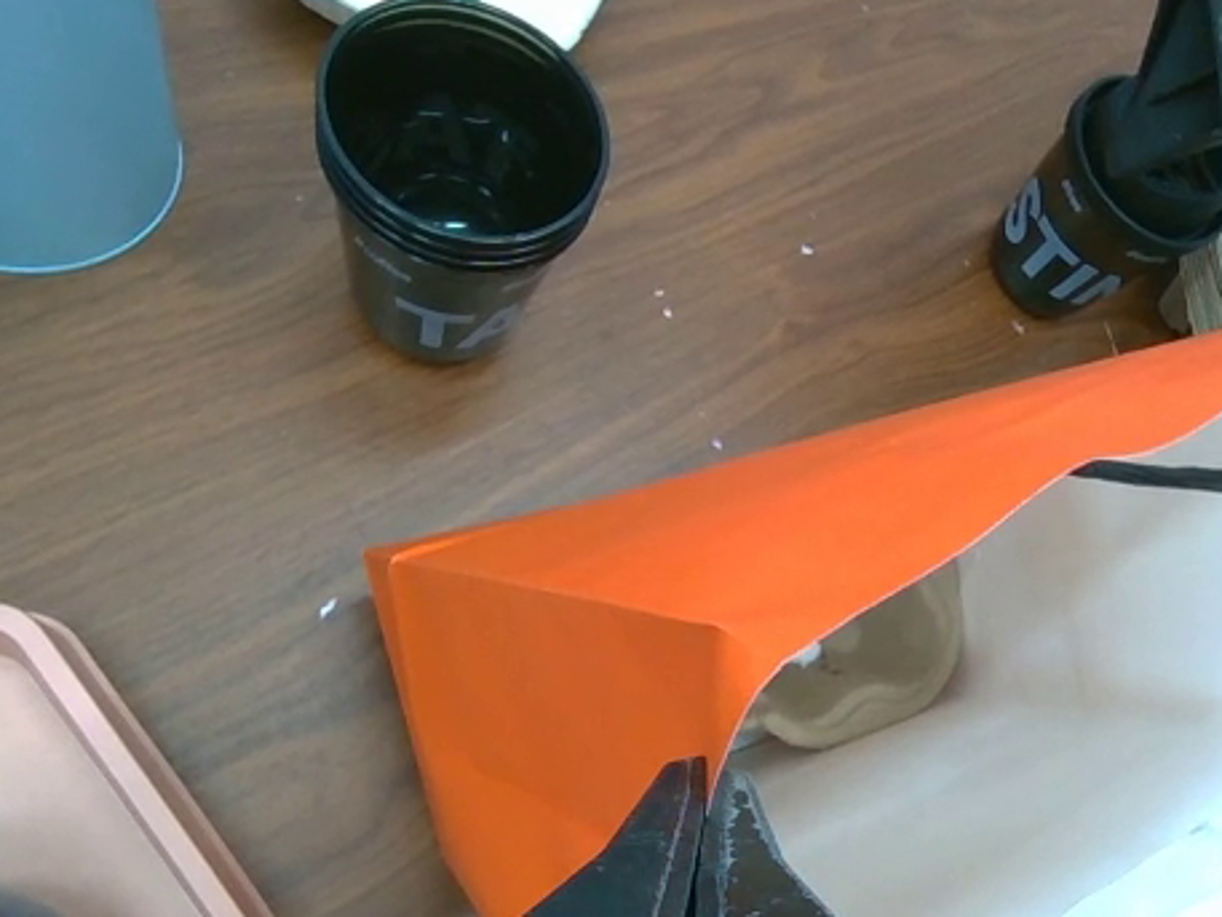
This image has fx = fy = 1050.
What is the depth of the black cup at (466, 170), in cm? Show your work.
Real span ~ 8.8 cm
Opposite edges: (339, 203), (605, 135)
Span in pixels = sqrt((605 - 339)**2 + (203 - 135)**2) = 275 px
Depth = focal length * real span / span in pixels = 1050 * 8.8 / 275 = 33.6 cm
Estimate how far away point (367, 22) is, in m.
0.316
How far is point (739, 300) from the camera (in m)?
0.477
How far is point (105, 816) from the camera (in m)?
0.320
